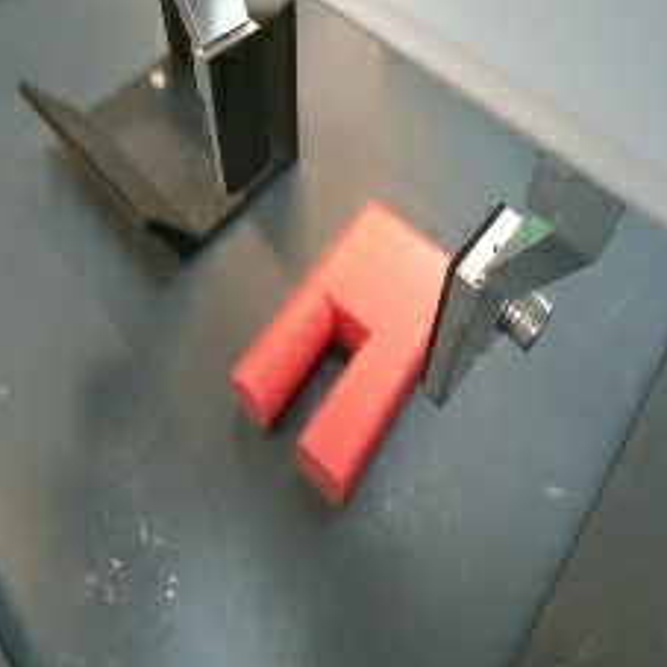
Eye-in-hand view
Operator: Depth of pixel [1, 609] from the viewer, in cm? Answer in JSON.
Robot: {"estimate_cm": 17.0}
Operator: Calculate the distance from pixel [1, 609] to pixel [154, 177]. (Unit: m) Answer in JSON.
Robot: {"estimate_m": 0.178}
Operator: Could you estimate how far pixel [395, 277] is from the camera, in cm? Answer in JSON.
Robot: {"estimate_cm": 21.6}
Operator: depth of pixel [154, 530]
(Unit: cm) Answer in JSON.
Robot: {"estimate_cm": 18.5}
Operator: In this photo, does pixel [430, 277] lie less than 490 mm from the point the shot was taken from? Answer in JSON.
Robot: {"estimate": true}
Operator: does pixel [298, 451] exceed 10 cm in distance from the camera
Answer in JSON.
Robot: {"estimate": true}
